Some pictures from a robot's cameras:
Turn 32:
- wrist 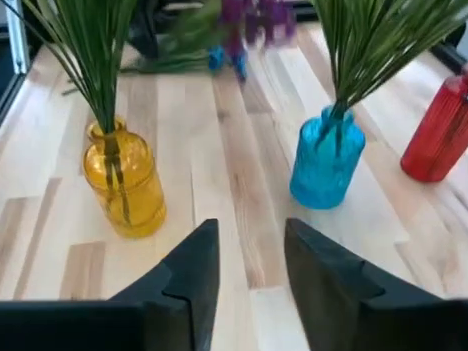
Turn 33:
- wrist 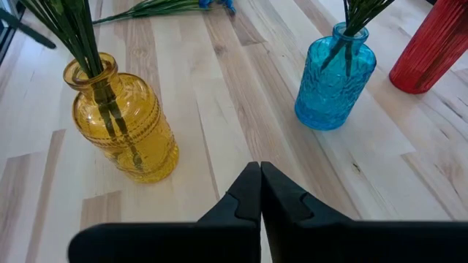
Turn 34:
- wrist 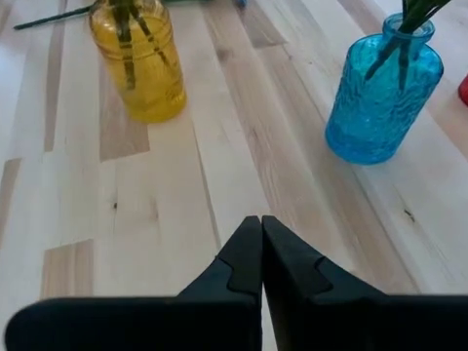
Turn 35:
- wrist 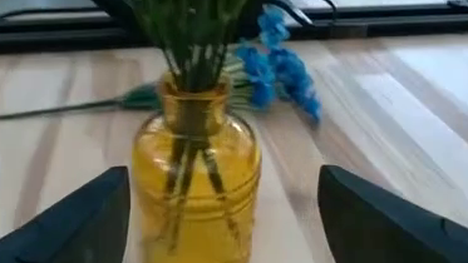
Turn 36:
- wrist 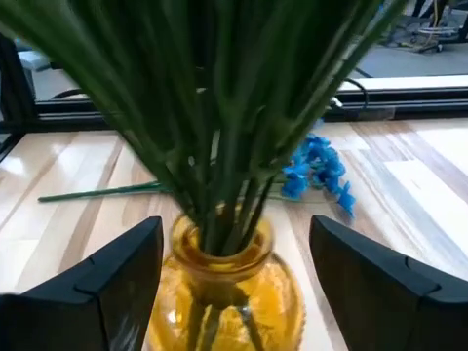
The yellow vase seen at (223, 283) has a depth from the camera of 99 mm.
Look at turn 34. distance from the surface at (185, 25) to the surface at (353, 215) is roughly 309 mm
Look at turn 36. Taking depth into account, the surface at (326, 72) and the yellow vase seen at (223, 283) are 68 mm apart.
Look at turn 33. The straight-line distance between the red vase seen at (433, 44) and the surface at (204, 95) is 268 mm.
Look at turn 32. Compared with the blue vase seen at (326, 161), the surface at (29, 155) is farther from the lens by 105 mm.
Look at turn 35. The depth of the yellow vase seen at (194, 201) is 181 mm.
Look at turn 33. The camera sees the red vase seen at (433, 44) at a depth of 256 mm.
